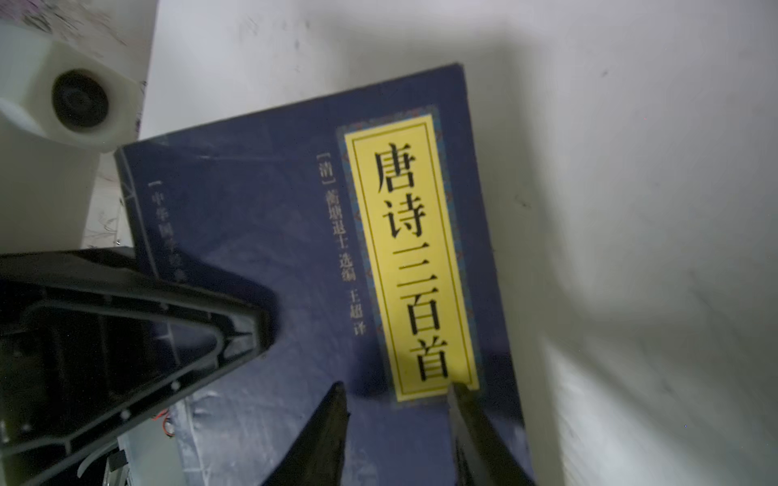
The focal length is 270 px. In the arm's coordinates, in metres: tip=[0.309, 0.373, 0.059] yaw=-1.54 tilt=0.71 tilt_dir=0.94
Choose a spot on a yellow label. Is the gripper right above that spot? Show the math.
Yellow label: at (393, 150)
Where the gripper would land: (393, 397)
Gap right in the image ≈ -0.001 m
Gap up in the image ≈ 0.079 m
Image right, in the arm's axes = (cos(yaw), sin(yaw)) = (cos(-1.54), sin(-1.54)) = (0.031, -1.000)
Image up, in the arm's axes = (-sin(yaw), cos(yaw)) = (1.000, 0.031)
Move = gap right × image right + gap up × image up = -0.001 × (0.031, -1.000) + 0.079 × (1.000, 0.031) = (0.079, 0.003) m
Goal = tip + move = (0.309, 0.373) + (0.079, 0.003) = (0.388, 0.376) m
Length of the move = √(0.079² + 0.003²) = 0.079 m
Lined up (within 0.02 m)? 0.079 ≥ 0.02, so no
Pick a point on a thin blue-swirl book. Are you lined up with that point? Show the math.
Thin blue-swirl book: at (312, 208)
Where the gripper would land: (393, 397)
Gap right in the image ≈ -0.026 m
Gap up in the image ≈ 0.062 m
Image right, in the arm's axes = (cos(yaw), sin(yaw)) = (cos(-1.54), sin(-1.54)) = (0.031, -1.000)
Image up, in the arm's axes = (-sin(yaw), cos(yaw)) = (1.000, 0.031)
Move = gap right × image right + gap up × image up = -0.026 × (0.031, -1.000) + 0.062 × (1.000, 0.031) = (0.061, 0.028) m
Goal = tip + move = (0.309, 0.373) + (0.061, 0.028) = (0.370, 0.401) m
Length of the move = √(0.061² + 0.028²) = 0.067 m
Lined up (within 0.02 m)? 0.067 ≥ 0.02, so no
